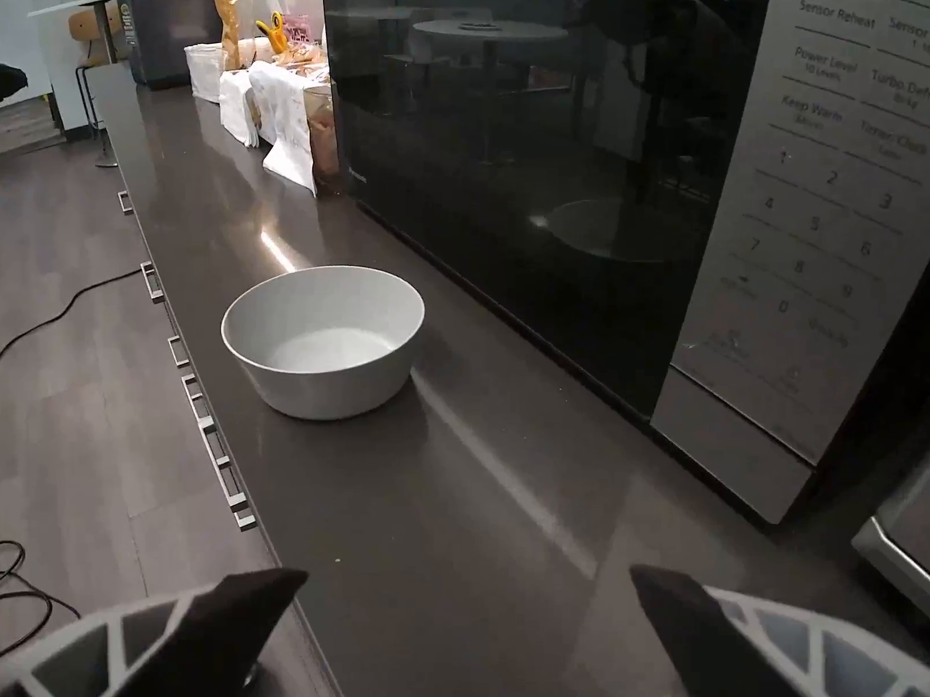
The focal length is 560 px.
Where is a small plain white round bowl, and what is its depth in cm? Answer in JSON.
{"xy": [325, 337], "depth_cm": 38.4}
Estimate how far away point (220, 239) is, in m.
0.505
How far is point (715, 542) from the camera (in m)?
0.264
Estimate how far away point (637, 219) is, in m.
0.260
